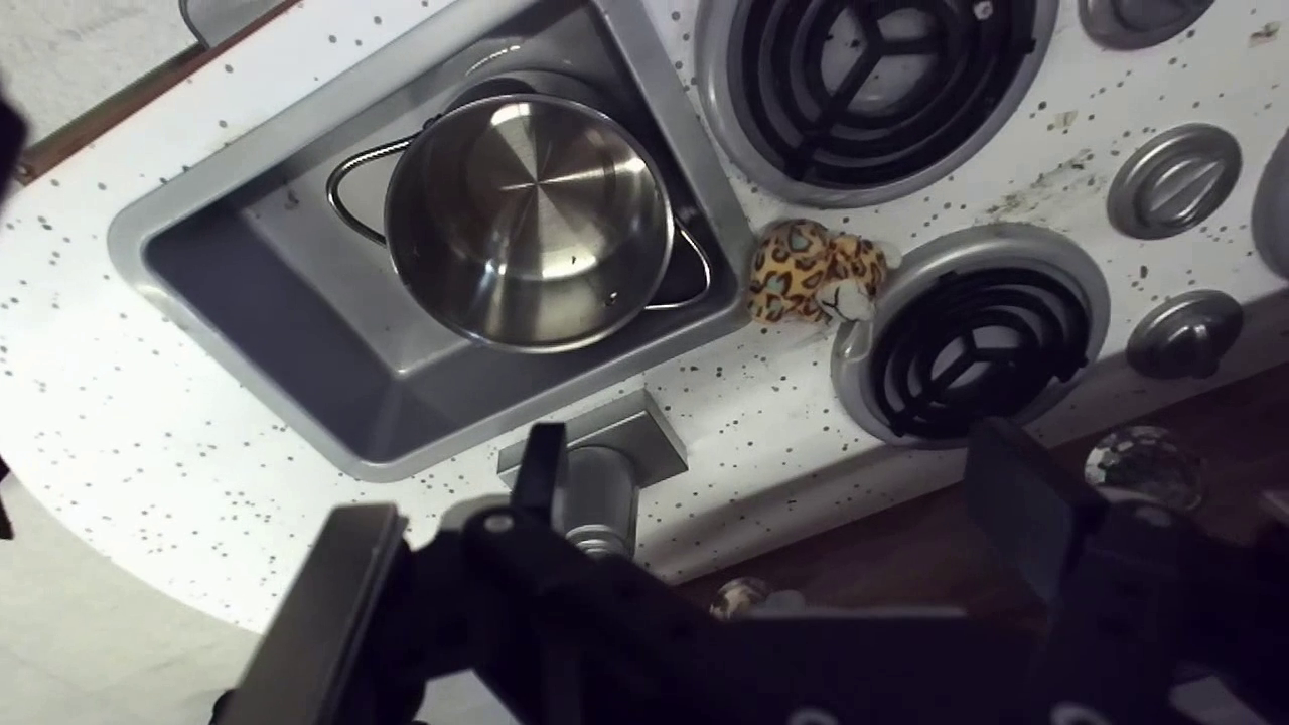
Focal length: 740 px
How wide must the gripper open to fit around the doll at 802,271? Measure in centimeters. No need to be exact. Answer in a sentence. To fit around the doll at 802,271, the fingers should spread 6 cm.
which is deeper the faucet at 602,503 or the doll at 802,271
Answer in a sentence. In this photo, of the faucet at 602,503 and the doll at 802,271, the more distant one is the faucet.
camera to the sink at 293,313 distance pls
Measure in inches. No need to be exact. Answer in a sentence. In this image, the depth of the sink at 293,313 is roughly 16 in.
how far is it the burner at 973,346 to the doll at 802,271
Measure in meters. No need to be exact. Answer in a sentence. The 3D distance between the burner at 973,346 and the doll at 802,271 comes to 0.11 m.
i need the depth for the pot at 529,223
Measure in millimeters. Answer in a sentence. The camera sees the pot at 529,223 at a depth of 351 mm.
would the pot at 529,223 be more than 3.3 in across Yes
